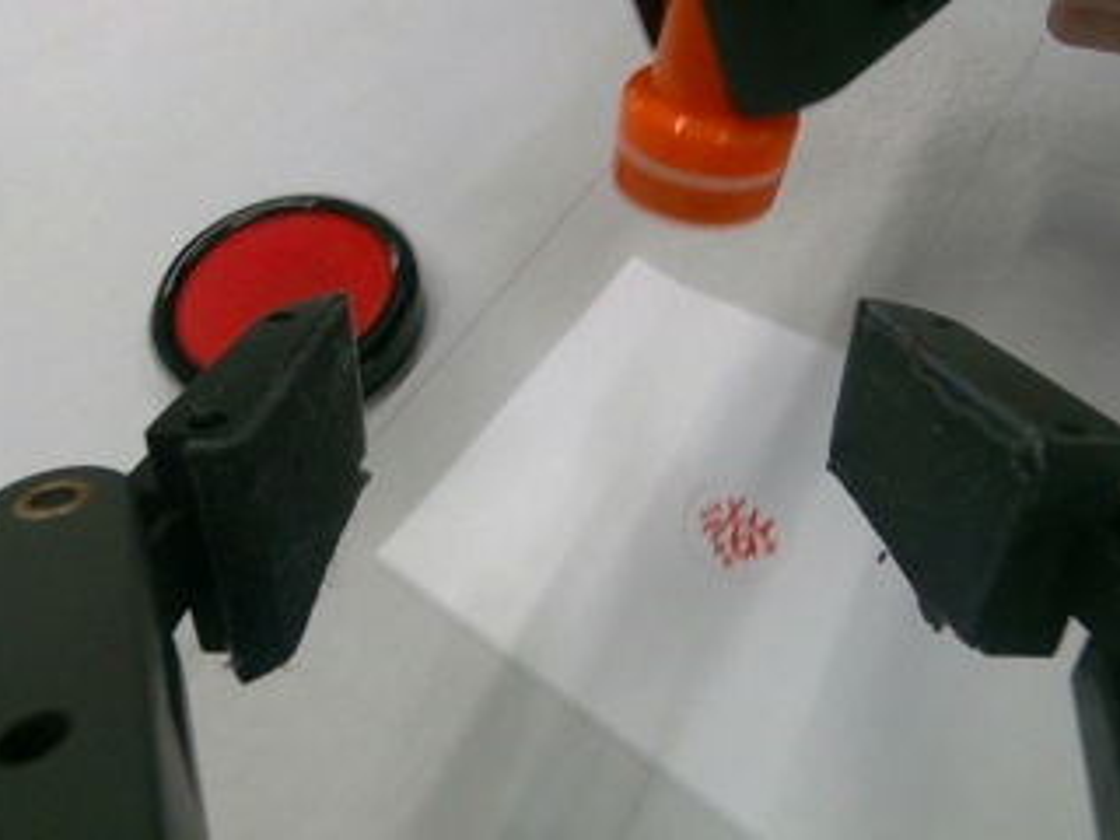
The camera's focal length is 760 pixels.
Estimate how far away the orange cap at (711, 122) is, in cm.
11.3
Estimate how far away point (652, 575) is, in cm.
16.2
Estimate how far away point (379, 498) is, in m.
0.17
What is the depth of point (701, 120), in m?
0.10
